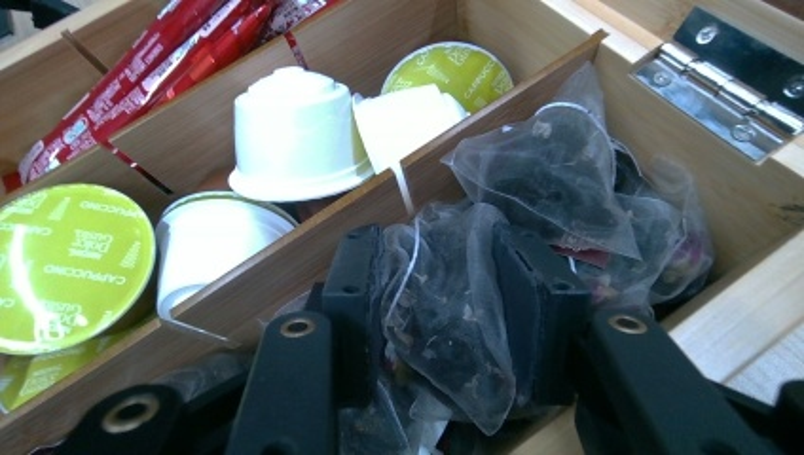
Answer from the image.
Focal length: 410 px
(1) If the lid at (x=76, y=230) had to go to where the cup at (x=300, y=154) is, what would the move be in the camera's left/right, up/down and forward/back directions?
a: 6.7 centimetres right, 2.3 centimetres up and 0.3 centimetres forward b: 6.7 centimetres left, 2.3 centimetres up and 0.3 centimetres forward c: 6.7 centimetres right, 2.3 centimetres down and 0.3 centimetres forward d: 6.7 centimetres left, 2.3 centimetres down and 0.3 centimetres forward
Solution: a: 6.7 centimetres right, 2.3 centimetres up and 0.3 centimetres forward
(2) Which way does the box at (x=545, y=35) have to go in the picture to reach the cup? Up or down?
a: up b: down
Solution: b: down
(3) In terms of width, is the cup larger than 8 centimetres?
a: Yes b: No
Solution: b: No
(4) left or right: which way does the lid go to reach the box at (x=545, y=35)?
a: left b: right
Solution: b: right
